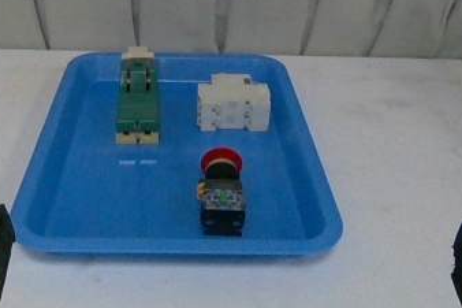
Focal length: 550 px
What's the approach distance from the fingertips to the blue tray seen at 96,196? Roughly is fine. Looking down the gripper's axis, the fingertips are behind the blue tray seen at 96,196 by 31 cm.
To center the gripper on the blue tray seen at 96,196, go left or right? The side of the gripper that the blue tray seen at 96,196 is on is the left.
